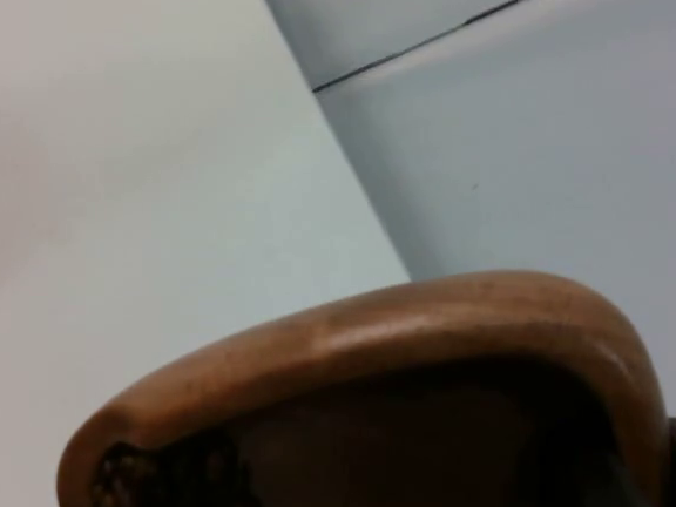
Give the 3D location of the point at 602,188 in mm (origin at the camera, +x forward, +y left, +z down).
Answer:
(493, -181, -45)

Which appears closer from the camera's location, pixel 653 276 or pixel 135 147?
pixel 135 147

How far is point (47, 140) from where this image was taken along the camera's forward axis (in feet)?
1.328

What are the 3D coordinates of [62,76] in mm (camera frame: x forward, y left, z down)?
(416, 156, -100)

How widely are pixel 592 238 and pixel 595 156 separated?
64 mm

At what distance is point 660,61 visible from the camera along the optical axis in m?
0.435

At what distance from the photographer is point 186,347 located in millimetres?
444

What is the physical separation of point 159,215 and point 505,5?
25.8 centimetres

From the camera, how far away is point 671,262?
1.617 feet

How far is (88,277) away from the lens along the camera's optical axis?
0.409m

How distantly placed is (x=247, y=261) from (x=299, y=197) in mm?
70

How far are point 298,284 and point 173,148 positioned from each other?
0.129m

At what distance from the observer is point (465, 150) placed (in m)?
0.533

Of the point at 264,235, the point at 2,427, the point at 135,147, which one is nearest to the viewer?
the point at 2,427

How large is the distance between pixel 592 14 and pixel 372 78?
0.164 m

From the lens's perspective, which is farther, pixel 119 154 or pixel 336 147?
pixel 336 147

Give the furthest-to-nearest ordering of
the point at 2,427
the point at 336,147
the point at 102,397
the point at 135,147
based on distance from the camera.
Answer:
the point at 336,147
the point at 135,147
the point at 102,397
the point at 2,427

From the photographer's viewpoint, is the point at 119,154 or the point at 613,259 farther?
the point at 613,259

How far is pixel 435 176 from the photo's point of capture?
1.838 feet

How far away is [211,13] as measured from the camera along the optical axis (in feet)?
1.617

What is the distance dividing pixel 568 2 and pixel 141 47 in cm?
26.4

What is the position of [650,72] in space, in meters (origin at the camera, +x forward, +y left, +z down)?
(0.441, -0.190, -0.110)

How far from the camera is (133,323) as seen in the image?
1.388ft
